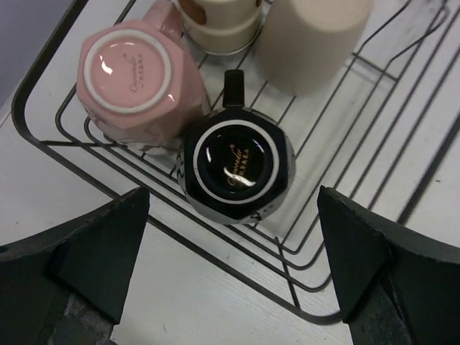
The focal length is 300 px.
Input: Panning which way, left or right, would be sensible if you want the beige tumbler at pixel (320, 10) centred in the shot?
Output: right
Input: Trimming the image from the top edge downward, which of the beige tumbler or the pink mug at pixel (141, 90) stays visible longer?
Output: the pink mug
Input: If this shot were displayed unmirrored, unlike a selfie preview, is the pink mug at pixel (141, 90) on the right or left of the beige tumbler?
Output: left
Input: With the gripper at the image centre, which of its sides is less likely to bump the pink mug at pixel (141, 90), right or left?
Output: right
